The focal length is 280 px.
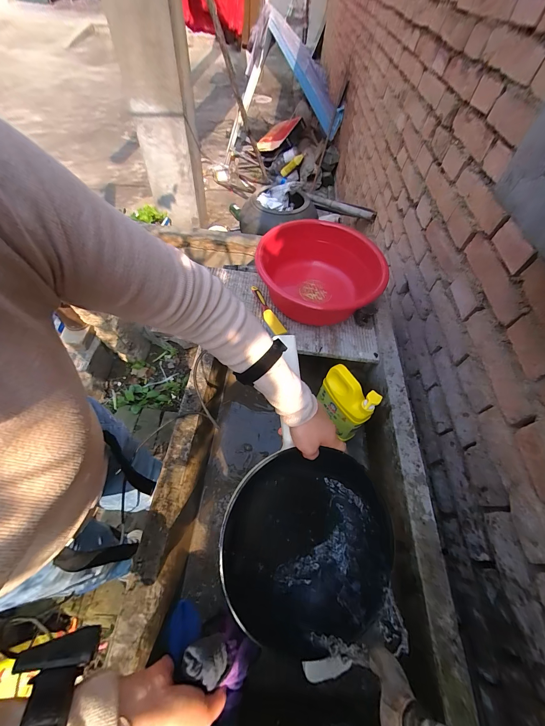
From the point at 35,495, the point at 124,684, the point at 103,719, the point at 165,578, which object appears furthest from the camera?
the point at 165,578

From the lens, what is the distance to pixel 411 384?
32.18 inches

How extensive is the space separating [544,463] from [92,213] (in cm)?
63.8

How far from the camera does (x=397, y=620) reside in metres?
0.40

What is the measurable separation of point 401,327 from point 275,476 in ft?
2.13

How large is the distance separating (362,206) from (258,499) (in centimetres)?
138.3

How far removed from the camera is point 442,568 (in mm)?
482

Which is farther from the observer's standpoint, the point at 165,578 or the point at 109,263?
the point at 165,578

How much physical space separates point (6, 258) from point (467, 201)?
2.783 ft

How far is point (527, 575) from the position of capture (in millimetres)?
429

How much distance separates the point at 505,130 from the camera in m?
0.57

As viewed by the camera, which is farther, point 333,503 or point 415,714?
point 333,503

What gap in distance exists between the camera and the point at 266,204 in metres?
1.53

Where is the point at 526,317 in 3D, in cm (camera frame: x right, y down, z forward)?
(43.6, -7.9, 48.2)

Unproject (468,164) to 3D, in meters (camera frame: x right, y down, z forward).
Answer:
(0.466, -0.472, 0.669)

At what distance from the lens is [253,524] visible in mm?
474

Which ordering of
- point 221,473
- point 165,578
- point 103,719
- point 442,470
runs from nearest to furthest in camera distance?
point 103,719, point 165,578, point 442,470, point 221,473

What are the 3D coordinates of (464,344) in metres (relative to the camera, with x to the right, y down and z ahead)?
(0.421, -0.041, 0.614)

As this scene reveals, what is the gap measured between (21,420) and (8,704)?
0.27 metres

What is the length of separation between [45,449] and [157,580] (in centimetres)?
39.6

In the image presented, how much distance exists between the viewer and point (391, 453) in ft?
2.08

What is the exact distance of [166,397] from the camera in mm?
1462

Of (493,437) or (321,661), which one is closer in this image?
(321,661)
